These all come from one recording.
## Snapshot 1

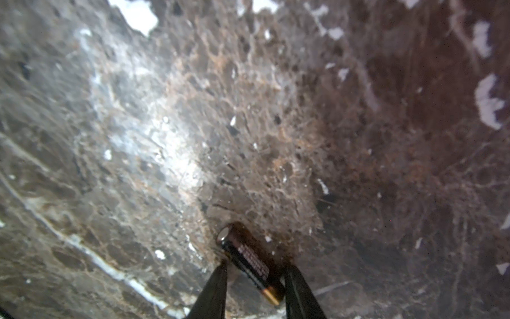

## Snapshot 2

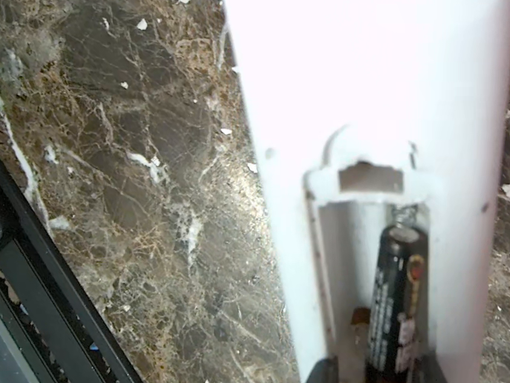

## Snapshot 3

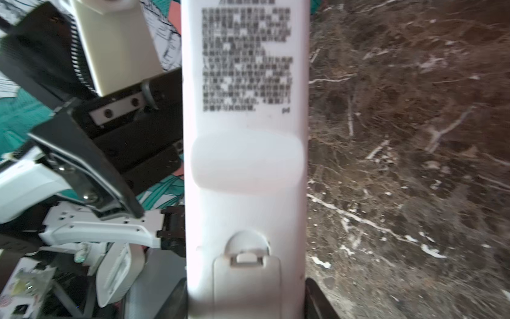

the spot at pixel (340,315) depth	269mm.
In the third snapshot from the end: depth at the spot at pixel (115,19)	62mm.
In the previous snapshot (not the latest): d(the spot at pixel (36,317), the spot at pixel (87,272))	48mm.
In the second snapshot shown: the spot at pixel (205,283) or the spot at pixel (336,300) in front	The spot at pixel (336,300).
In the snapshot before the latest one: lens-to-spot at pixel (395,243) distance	81mm.
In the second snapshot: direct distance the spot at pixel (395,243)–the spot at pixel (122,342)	256mm.
